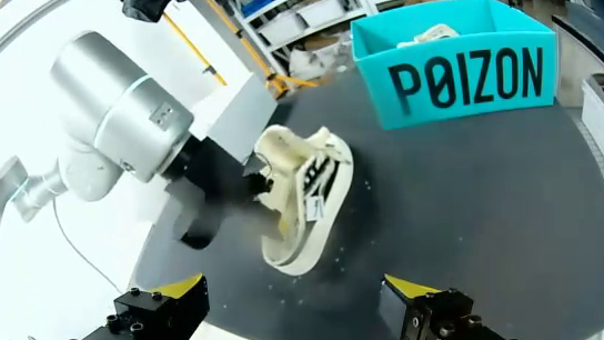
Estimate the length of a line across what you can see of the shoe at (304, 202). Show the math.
Actual size ≈ 20.2 cm
Opposite edges: (304, 138), (304, 273)
Size in pixels = 273 - 138 = 135 px
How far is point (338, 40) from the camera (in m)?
1.988
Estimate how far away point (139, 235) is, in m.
1.175
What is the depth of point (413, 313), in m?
0.074
